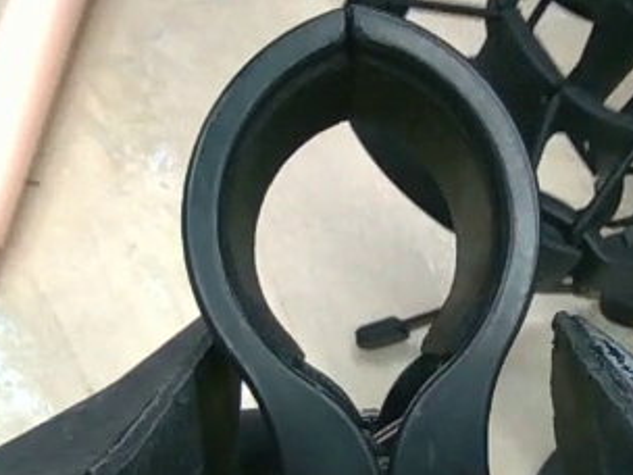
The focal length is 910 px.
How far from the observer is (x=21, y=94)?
1.436 feet

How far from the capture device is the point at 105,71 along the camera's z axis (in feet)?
1.51

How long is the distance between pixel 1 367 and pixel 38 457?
0.33 metres

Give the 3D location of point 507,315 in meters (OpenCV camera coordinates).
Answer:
(0.022, 0.009, 0.103)

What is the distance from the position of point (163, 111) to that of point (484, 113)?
0.35 meters

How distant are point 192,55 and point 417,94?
0.36 meters

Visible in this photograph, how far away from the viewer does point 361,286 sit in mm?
407

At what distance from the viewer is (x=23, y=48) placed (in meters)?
0.45

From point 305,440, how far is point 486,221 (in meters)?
0.04

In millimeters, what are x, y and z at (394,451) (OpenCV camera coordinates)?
(9, 24, 101)

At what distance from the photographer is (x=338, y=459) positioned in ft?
0.34

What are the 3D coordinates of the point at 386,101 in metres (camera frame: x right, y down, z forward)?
(0.010, -0.019, 0.128)

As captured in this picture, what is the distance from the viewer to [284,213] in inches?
16.70

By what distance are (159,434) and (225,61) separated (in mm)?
385

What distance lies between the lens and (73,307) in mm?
409

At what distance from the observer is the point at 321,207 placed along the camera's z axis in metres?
0.42

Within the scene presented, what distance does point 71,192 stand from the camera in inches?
17.06
